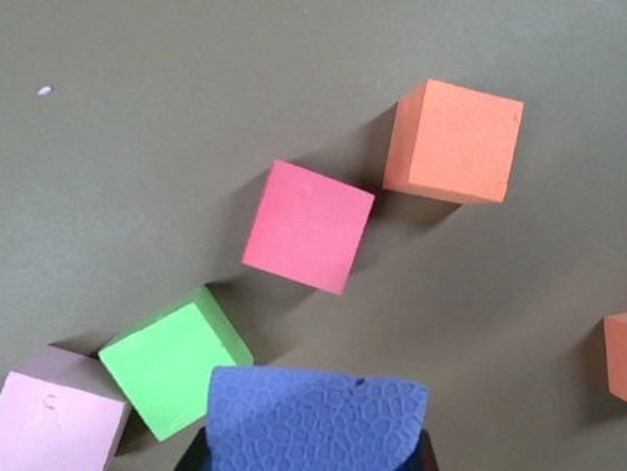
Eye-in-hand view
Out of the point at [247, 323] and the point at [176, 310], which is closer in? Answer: the point at [176, 310]
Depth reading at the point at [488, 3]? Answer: ~38.3 centimetres
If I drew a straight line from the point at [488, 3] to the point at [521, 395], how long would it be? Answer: ~27.6 centimetres
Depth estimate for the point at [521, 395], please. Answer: ~40.0 centimetres
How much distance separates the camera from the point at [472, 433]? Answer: ~39.7 centimetres
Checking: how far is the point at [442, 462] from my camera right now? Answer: ~39.6 centimetres
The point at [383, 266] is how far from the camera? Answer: ~38.4 centimetres
